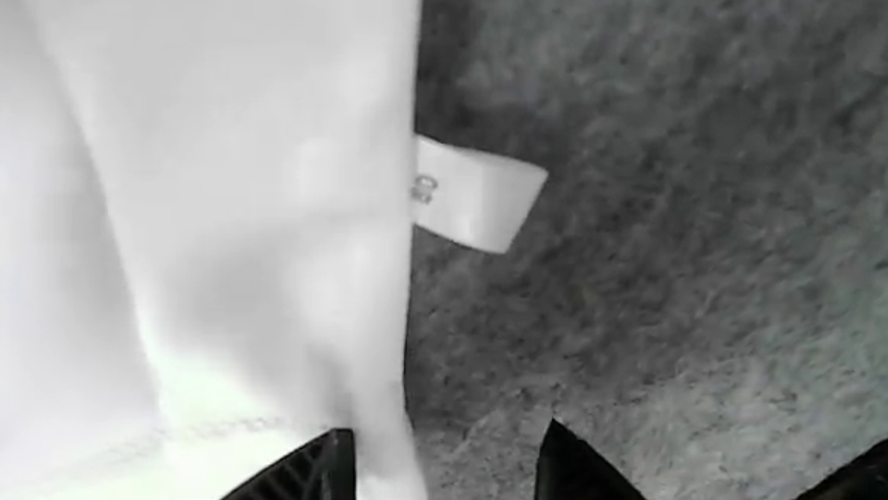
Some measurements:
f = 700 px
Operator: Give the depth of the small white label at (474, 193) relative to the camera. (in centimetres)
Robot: ~10.6 centimetres
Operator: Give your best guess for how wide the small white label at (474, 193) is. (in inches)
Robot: ~0.7 inches
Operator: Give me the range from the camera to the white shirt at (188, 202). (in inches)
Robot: ~4.1 inches
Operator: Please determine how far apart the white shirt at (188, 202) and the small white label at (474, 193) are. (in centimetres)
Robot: ~4.3 centimetres
